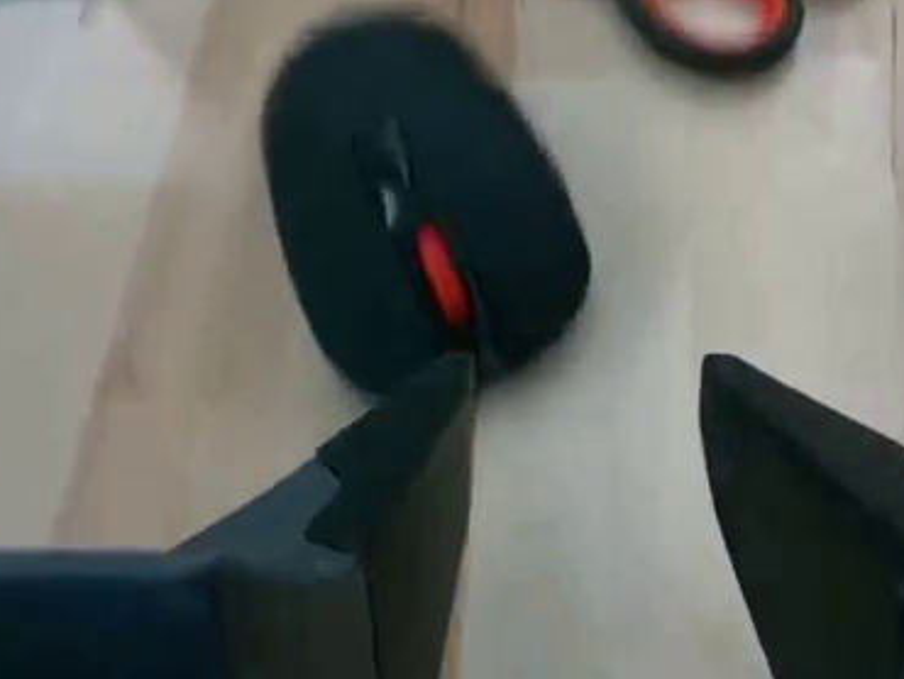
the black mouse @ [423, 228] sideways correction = left: 2.8 cm
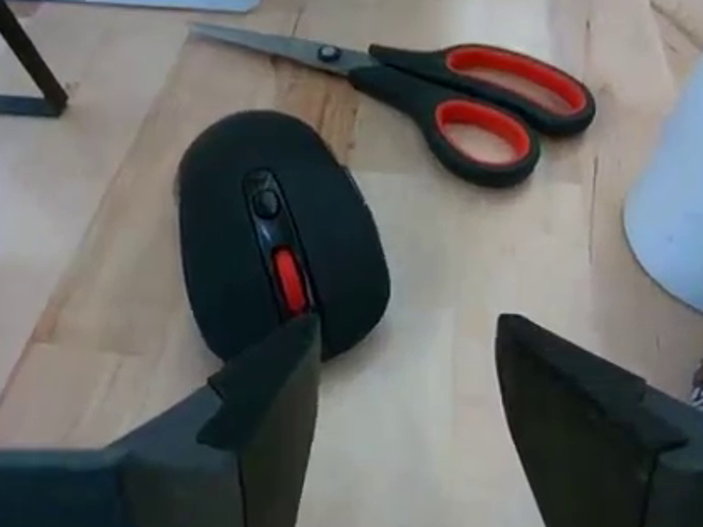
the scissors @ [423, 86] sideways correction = right: 1.7 cm
